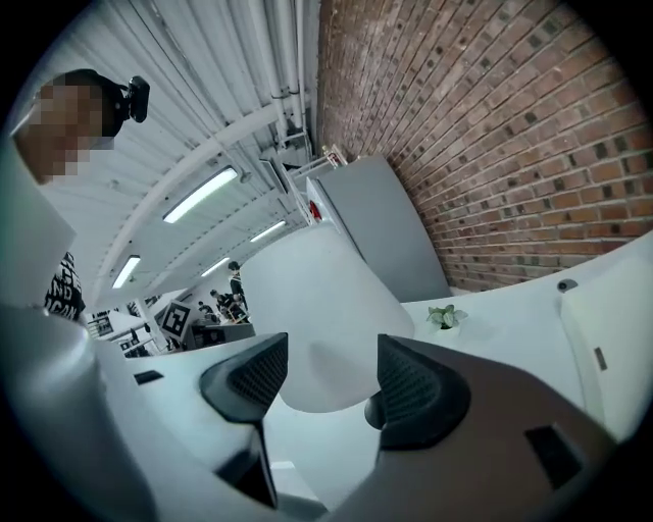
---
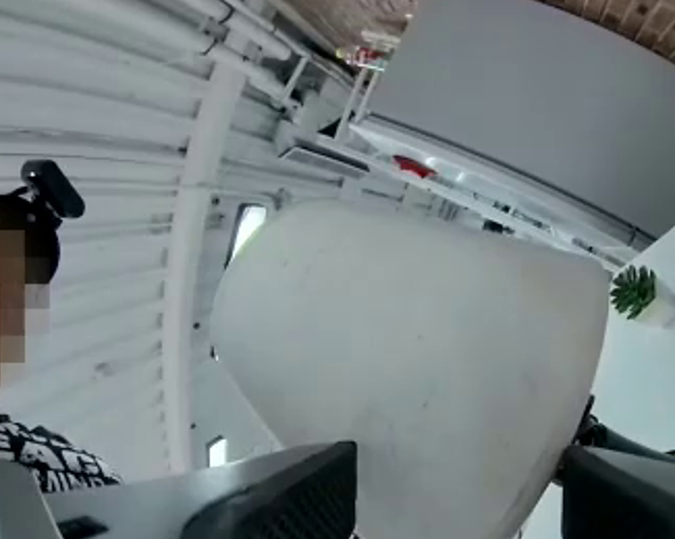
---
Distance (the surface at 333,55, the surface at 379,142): 1.74 metres.
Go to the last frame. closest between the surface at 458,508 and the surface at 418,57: The surface at 458,508.
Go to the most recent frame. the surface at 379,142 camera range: 0.98 metres.
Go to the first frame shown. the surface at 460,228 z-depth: 0.74 metres.
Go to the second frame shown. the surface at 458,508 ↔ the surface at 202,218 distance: 2.42 metres.
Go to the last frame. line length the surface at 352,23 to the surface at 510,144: 1.44 metres.
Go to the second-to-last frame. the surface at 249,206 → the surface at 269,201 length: 0.51 metres.
